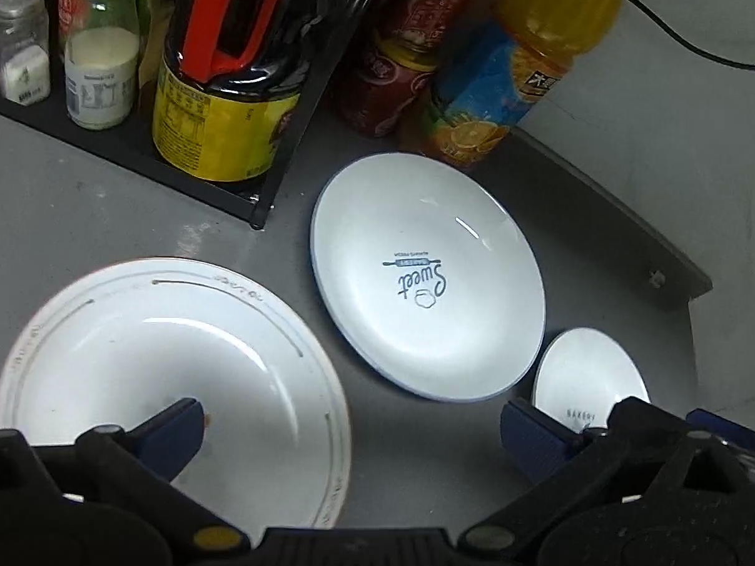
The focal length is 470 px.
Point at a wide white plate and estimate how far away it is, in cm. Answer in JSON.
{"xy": [426, 273], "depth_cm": 35.6}
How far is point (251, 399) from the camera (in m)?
0.257
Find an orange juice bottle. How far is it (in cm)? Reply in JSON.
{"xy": [558, 5], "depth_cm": 24.0}
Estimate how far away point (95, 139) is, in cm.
27.5
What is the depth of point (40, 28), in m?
0.224
